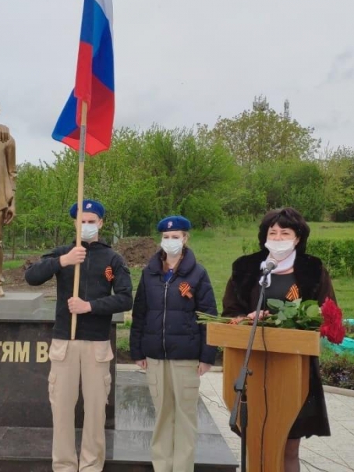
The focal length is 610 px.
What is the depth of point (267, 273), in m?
2.83
